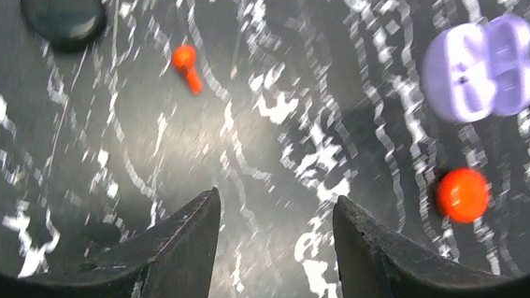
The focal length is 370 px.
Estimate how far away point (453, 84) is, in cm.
18.1
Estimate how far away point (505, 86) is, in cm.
17.8
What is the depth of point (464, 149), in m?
0.359
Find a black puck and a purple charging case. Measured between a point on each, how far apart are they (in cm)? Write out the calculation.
Black puck: at (63, 10), depth ≈ 22.6 cm
Purple charging case: at (479, 72), depth ≈ 18.3 cm
Offset across the image ≈ 24.1 cm
Depth offset = 22.6 − 18.3 = 4.3 cm
Total distance = √(offset across the image² + depth offset²) = √(24.1² + 4.3²) = 24.5 cm
